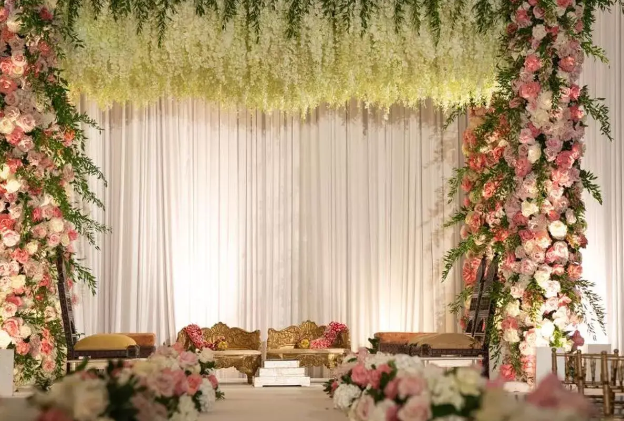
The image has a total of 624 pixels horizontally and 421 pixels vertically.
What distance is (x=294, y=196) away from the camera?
536 inches

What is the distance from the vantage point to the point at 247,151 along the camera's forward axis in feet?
44.7

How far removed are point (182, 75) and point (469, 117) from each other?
310 cm

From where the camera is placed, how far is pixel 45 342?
32.4 feet

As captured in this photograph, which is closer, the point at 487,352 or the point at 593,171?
the point at 487,352

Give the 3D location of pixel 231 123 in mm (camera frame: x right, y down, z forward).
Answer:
(-862, -926, 13593)

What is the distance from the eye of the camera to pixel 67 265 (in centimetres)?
1021

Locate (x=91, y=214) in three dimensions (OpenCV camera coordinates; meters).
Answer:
(-2.33, 0.04, 13.40)

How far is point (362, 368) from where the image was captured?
627cm

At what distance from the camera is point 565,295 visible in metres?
10.0

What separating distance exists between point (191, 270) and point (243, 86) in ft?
9.20

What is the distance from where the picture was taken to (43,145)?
9.88 m

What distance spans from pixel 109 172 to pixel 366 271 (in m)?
2.91

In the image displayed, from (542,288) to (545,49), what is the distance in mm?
1873

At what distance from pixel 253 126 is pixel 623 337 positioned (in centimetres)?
441

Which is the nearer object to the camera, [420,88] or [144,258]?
[420,88]

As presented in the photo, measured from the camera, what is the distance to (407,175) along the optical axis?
13.6 m

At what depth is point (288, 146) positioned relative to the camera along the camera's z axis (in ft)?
44.8

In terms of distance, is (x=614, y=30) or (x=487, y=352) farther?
(x=614, y=30)

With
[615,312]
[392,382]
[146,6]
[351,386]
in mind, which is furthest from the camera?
[615,312]

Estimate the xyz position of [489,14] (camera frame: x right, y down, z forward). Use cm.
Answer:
(140, -155, 1010)

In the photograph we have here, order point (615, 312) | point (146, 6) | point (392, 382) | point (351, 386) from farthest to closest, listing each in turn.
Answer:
point (615, 312), point (146, 6), point (351, 386), point (392, 382)

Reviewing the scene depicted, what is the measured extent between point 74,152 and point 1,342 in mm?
1624
